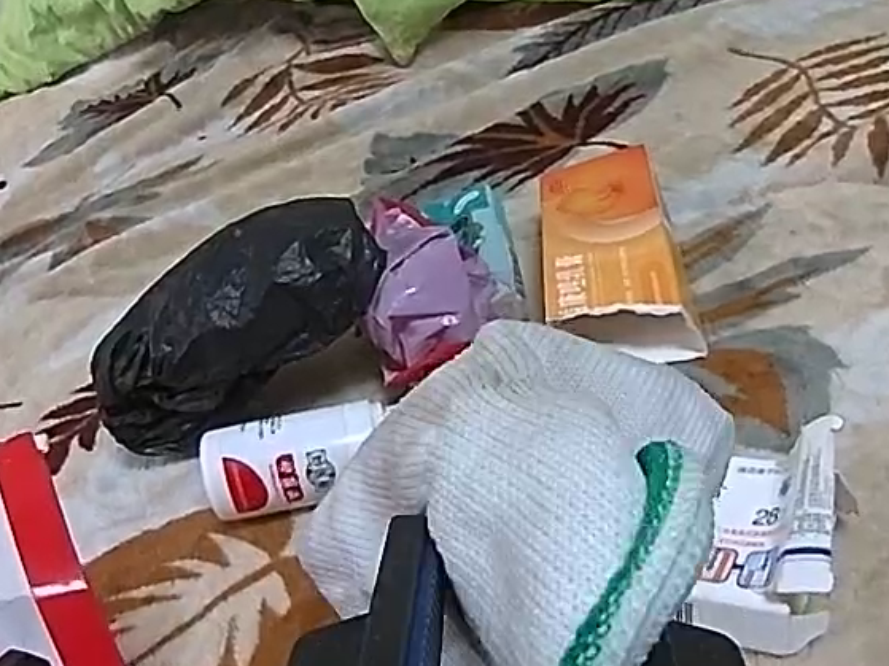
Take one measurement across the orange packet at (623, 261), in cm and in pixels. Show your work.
Real size ≈ 4.9 cm
Edges: (542, 286), (674, 246)
Size in the image = √((674 - 542)² + (286 - 246)²) = 138 px
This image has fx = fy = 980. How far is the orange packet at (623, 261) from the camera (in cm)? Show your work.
Distance from the camera = focal length · real size / size in the image = 980 · 4.9 / 138 = 34.8 cm
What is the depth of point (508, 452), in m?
0.113
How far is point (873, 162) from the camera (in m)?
0.388
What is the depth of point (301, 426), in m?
0.301
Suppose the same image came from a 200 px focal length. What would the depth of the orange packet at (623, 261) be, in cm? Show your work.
Distance from the camera = focal length · real size / size in the image = 200 · 4.9 / 138 = 7.1 cm
